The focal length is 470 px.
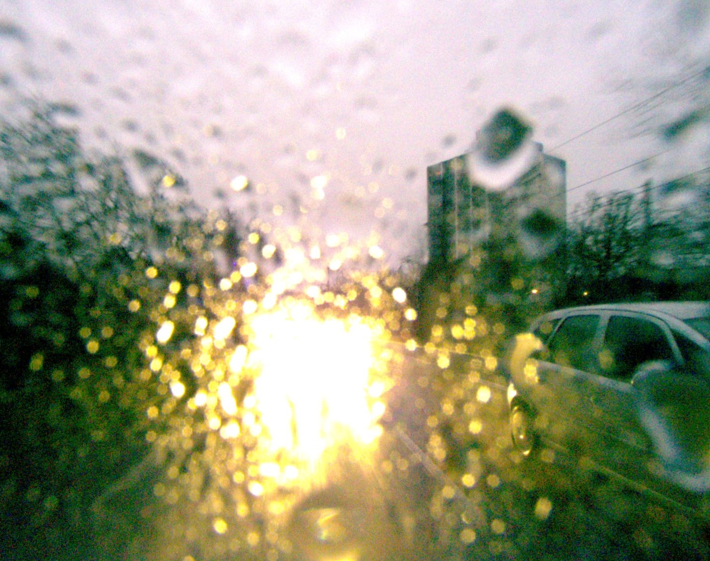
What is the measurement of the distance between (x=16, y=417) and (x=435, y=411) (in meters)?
6.94

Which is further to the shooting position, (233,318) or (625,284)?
(625,284)

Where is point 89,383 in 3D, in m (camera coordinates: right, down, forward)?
(-6.06, 2.32, 9.99)

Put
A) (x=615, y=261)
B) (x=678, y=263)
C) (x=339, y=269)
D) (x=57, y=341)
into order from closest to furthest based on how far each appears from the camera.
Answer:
(x=57, y=341), (x=678, y=263), (x=615, y=261), (x=339, y=269)

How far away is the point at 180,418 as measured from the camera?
789cm

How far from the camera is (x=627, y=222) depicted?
4355cm

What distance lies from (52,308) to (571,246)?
46.8 m

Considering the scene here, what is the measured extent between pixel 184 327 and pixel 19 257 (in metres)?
11.5

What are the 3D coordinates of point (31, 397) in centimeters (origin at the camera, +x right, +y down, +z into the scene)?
(-607, 215, 803)

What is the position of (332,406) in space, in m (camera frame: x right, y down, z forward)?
(-0.45, 2.37, 8.72)

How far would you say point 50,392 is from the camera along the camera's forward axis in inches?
335

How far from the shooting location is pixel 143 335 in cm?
1760

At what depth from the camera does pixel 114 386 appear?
10380 millimetres

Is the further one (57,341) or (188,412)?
(57,341)

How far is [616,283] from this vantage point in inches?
1836

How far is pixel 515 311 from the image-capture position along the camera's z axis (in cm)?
6361

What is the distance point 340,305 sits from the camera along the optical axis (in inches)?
2281

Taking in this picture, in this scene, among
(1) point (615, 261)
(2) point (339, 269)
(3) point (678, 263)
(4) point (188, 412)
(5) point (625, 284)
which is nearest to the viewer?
(4) point (188, 412)

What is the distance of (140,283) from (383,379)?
15.9 m

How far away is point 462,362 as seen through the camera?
16.2 meters

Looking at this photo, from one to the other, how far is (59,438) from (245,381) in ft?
22.8

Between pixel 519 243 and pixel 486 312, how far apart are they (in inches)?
1195

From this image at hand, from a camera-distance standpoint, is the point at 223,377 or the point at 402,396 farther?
the point at 223,377
